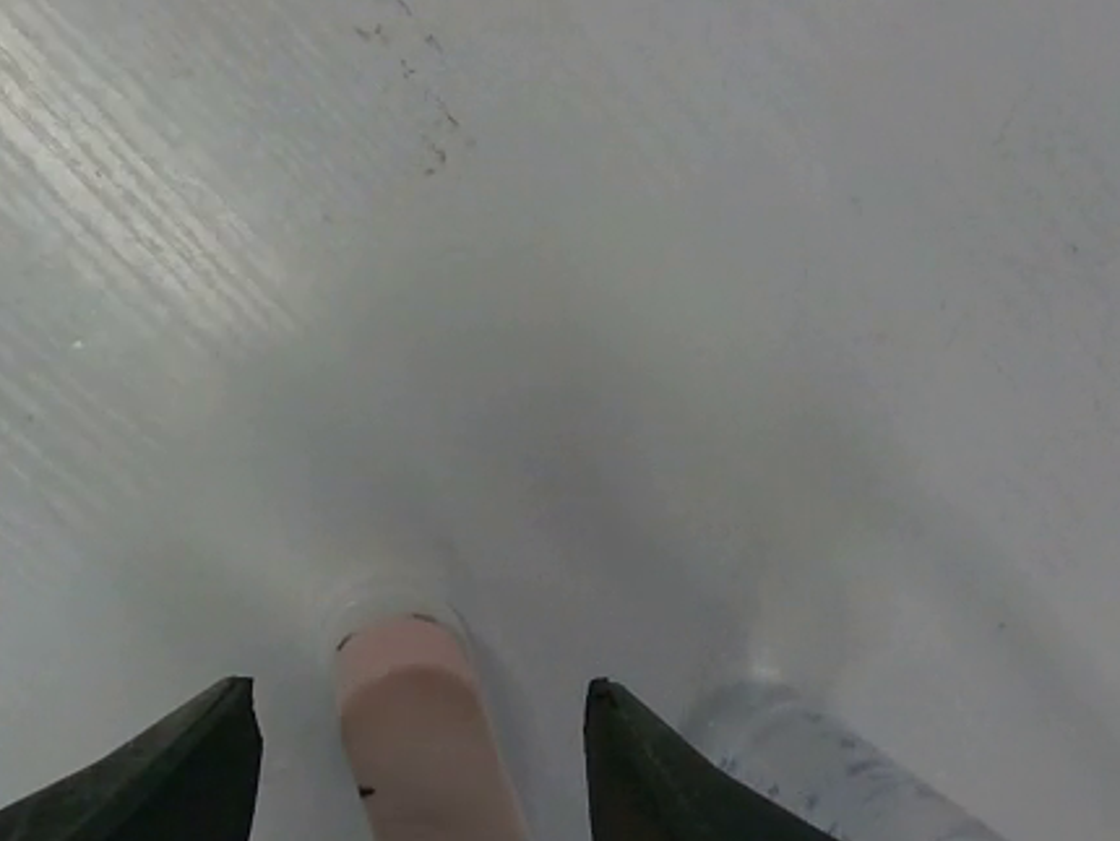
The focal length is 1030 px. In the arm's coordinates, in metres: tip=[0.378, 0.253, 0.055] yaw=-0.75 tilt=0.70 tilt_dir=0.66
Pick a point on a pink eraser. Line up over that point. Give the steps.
Pink eraser: at (436, 777)
Going straight down, the gripper lands at: (417, 702)
Error right in the picture ≈ 0.004 m
Error up in the picture ≈ -0.013 m
Picture right, in the arm's axes = (cos(yaw), sin(yaw)) = (cos(-0.75), sin(-0.75)) = (0.732, -0.682)
Picture up, in the arm's axes = (-sin(yaw), cos(yaw)) = (0.682, 0.732)
Move = error right * picture right + error up * picture up = 0.004 * (0.732, -0.682) + (-0.013) * (0.682, 0.732) = (-0.006, -0.012) m
Target = tip + move = (0.378, 0.253) + (-0.006, -0.012) = (0.372, 0.241) m
Length of the move = sqrt((-0.006)^2 + (-0.012)^2) = 0.013 m
Already lined up (within 0.02 m)? 0.013 < 0.02, so yes
